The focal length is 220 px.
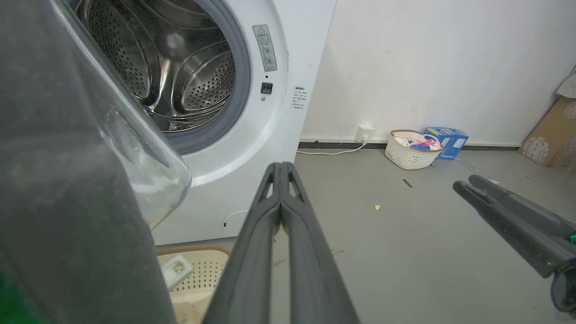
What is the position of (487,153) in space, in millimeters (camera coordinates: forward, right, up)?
(1642, 1565, 33)

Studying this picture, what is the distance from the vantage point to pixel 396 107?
1244 mm

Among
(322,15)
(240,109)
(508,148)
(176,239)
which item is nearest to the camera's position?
(322,15)

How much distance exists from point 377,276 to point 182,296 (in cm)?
55.4

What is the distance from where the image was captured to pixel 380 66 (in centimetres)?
106.8

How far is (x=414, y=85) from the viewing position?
1.18m

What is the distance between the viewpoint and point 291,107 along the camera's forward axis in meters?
0.46

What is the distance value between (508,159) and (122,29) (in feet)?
8.05

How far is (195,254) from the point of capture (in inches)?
19.02

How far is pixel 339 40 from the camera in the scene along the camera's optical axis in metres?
0.94

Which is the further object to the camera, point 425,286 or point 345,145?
point 345,145

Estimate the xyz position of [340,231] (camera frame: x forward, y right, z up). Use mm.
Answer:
(794, 198, -271)

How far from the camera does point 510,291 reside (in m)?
0.69

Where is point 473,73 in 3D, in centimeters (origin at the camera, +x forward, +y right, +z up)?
(122.7, 109.2, 48.9)

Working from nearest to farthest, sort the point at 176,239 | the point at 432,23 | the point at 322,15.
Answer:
the point at 322,15 < the point at 176,239 < the point at 432,23

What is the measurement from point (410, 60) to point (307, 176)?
78.6cm

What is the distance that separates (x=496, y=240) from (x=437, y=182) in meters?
0.38

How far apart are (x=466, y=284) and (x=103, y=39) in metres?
1.35

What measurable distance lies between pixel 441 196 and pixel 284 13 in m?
1.16

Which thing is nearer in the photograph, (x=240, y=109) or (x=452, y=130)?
(x=240, y=109)

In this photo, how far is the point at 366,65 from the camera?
1.05 m

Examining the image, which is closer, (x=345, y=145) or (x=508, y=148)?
(x=345, y=145)

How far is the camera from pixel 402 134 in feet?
4.28
